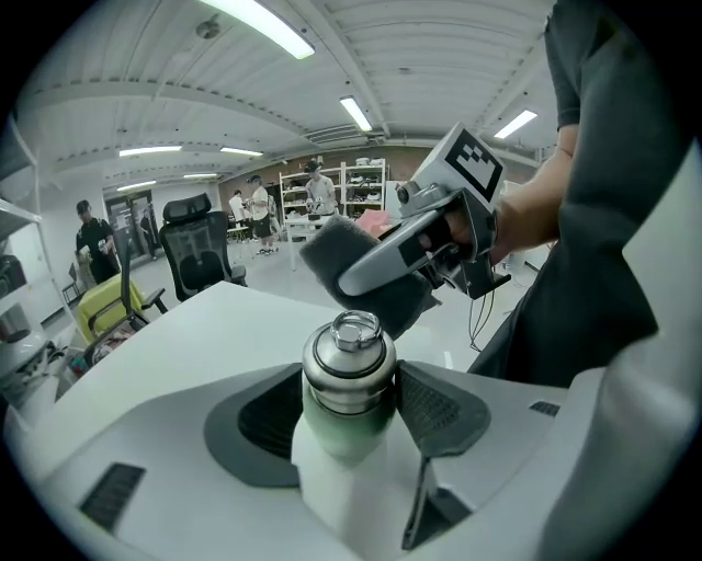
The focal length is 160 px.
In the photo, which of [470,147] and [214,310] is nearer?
[470,147]

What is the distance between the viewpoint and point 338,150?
3.771 metres

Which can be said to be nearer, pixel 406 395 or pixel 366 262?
pixel 406 395

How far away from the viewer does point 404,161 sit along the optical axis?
3.499 m

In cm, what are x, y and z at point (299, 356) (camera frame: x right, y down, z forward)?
(-7.6, 11.4, 23.4)

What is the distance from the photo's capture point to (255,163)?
13.653 ft

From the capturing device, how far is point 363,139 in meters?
3.253

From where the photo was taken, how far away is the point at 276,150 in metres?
3.896

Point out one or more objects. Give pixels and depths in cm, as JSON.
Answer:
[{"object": "black office chair", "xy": [197, 253], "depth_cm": 92.3}]

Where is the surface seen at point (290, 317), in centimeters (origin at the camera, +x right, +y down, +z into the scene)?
(-12.0, 7.1, 32.0)

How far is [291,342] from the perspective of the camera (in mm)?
261

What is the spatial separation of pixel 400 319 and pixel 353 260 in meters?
0.067

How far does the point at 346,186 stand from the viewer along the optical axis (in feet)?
12.208

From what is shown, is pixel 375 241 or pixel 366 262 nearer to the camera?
pixel 366 262

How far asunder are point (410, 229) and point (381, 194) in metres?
4.058

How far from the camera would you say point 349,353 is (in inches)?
3.73

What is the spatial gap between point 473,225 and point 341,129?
4.475m

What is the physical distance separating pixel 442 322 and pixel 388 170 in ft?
12.861
